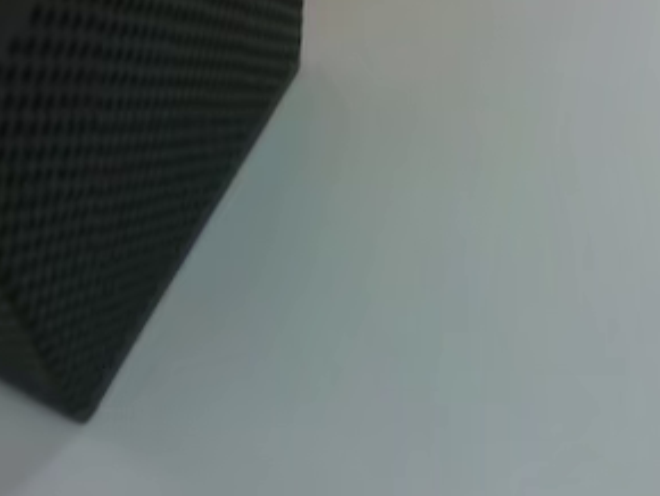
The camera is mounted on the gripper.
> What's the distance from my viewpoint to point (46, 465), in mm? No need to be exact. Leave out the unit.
205
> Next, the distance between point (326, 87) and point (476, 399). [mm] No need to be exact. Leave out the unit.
57
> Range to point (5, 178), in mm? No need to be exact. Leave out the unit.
131
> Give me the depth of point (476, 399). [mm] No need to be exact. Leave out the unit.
212
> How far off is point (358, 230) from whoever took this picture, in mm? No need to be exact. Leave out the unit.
221
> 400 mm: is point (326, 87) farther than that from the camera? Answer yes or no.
No.
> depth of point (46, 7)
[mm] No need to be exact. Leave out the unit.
121
